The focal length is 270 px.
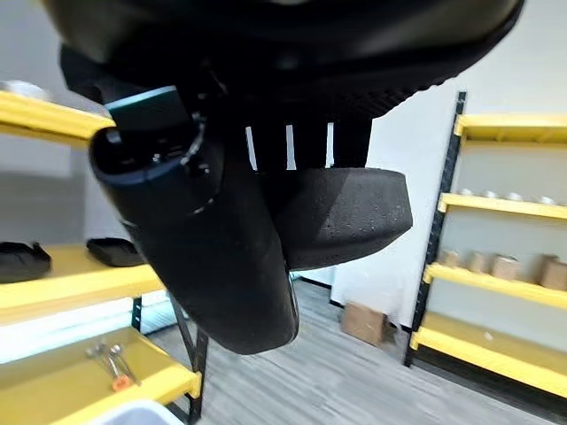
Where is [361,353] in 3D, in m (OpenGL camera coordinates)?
(0.431, -0.740, -1.482)

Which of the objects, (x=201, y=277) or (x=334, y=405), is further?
(x=334, y=405)

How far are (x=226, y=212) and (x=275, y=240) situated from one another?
19 mm

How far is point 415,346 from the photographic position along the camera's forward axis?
4.696 ft

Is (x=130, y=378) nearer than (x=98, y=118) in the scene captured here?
No

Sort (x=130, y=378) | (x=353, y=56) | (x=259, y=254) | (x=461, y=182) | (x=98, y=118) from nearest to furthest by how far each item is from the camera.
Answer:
(x=353, y=56)
(x=259, y=254)
(x=98, y=118)
(x=130, y=378)
(x=461, y=182)

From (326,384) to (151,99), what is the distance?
4.697 ft

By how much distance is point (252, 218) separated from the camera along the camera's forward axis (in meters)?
0.07

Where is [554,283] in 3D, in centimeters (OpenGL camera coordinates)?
(126.4, -30.0, -124.0)

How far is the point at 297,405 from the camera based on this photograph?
1.10 metres

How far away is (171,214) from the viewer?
58mm

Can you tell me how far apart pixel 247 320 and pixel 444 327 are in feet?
5.73

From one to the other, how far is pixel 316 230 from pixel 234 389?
4.200 feet

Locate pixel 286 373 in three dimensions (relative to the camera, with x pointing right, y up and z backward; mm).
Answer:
(17, -720, -1259)

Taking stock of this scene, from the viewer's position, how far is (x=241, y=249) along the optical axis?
6.6 centimetres

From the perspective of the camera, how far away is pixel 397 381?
1.32 m

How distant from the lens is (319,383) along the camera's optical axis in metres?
1.23

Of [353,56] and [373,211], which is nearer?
[353,56]

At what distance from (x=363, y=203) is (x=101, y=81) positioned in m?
0.08

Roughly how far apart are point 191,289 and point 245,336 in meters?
0.03

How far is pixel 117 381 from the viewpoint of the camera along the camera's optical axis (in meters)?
0.84

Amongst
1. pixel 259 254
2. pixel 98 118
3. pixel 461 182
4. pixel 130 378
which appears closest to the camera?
pixel 259 254

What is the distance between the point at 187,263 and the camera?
0.216 ft
